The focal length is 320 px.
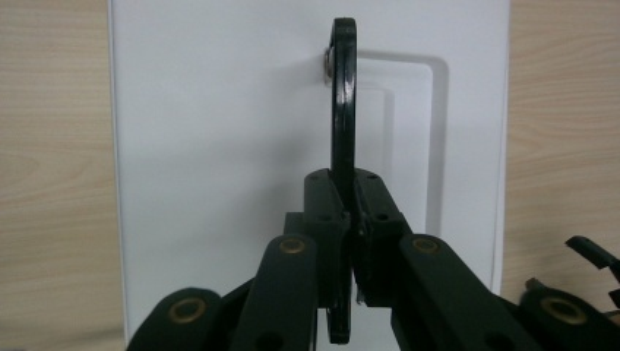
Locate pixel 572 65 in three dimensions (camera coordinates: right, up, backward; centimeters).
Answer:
(31.7, 13.4, -38.1)

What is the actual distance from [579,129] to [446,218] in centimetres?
32.5

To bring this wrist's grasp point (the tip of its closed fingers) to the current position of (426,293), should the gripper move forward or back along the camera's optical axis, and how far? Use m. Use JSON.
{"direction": "back", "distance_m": 0.054}

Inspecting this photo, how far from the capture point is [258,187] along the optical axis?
18.7 centimetres

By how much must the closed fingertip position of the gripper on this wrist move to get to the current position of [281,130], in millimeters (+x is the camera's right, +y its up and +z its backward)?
(-26, 34, -71)

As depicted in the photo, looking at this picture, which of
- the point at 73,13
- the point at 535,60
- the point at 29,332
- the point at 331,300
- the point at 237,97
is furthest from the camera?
the point at 535,60

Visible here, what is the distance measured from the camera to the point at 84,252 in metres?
0.293

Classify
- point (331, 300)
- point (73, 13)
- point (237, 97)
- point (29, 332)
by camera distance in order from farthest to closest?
point (29, 332) → point (73, 13) → point (237, 97) → point (331, 300)

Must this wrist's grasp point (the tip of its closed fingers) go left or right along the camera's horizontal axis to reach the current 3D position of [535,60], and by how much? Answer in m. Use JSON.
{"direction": "right", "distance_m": 0.255}

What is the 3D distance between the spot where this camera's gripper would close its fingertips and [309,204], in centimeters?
2.8

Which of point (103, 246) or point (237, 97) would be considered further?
point (103, 246)

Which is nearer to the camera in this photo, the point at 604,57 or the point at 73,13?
the point at 73,13

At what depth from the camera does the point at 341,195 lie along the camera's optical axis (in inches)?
4.01

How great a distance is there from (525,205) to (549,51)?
0.186m

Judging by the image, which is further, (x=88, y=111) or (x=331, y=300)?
(x=88, y=111)

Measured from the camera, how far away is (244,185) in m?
0.186

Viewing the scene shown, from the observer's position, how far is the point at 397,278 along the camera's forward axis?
0.253 feet

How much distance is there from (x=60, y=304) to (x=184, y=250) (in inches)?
8.26

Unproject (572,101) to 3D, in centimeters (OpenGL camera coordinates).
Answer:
(32.4, 9.2, -38.9)

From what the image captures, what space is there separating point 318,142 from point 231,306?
0.442 feet

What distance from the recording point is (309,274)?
0.063 metres

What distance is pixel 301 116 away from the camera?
0.185 m

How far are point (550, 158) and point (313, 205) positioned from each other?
0.430 metres

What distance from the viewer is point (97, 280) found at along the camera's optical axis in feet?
0.981

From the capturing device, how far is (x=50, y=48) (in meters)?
0.266

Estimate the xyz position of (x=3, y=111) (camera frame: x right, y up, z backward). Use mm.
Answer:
(-258, 54, -265)
